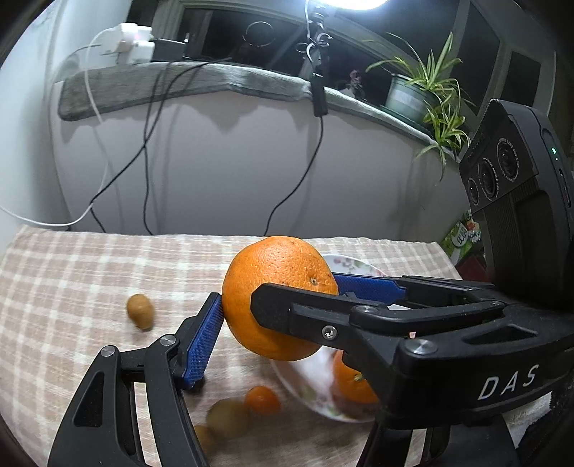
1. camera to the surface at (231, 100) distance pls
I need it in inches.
11.1 inches.
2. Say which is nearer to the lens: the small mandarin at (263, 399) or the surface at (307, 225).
The small mandarin at (263, 399).
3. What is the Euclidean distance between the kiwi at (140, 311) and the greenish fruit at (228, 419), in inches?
4.3 inches.
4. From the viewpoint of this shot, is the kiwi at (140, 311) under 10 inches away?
Yes.
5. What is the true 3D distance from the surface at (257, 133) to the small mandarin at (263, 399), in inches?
14.0 inches.
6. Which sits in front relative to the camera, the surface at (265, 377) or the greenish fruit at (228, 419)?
The greenish fruit at (228, 419).
